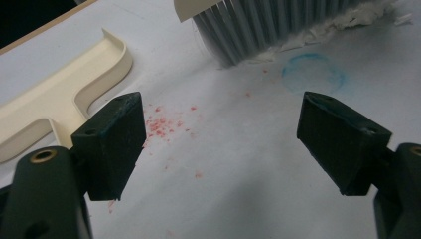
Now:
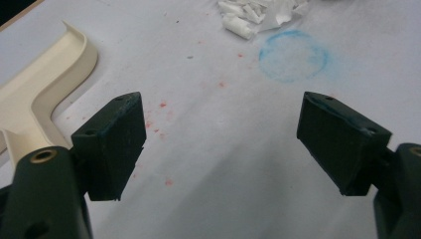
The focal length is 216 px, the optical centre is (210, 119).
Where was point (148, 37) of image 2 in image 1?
[180, 49]
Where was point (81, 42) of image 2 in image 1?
[119, 48]
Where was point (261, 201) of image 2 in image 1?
[283, 196]
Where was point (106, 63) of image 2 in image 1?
[140, 68]
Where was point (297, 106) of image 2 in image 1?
hidden
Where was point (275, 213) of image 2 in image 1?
[296, 207]
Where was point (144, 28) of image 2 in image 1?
[176, 41]
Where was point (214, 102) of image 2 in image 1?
[241, 109]
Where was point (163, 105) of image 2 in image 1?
[193, 108]
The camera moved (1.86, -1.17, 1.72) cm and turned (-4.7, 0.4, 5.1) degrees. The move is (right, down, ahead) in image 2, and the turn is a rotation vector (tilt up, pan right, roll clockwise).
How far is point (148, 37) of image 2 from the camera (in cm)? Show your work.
In image 1: (180, 49)
Lens distortion: small
Corrected for the turn = (180, 49) rotated by (4.7, -0.4, -5.1) degrees = (170, 32)
Parallax in x = 170 − 148 = 22 px
Pixels from centre = 170 − 210 = -40 px
Depth = (focal length × move right − pixels from centre × move ahead) ÷ parallax = (216 × 1.86 − (-40) × 1.72) ÷ 22 = (401.76 − (-68.8)) ÷ 22 = 470.56 ÷ 22 = 21.4 cm
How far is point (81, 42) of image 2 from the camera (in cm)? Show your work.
In image 1: (119, 48)
Lens distortion: small
Corrected for the turn = (119, 48) rotated by (4.7, -0.4, -5.1) degrees = (108, 36)
Parallax in x = 108 − 81 = 27 px
Pixels from centre = 108 − 210 = -102 px
Depth = (focal length × move right − pixels from centre × move ahead) ÷ parallax = (216 × 1.86 − (-102) × 1.72) ÷ 27 = (401.76 − (-175.44)) ÷ 27 = 577.2 ÷ 27 = 21.4 cm
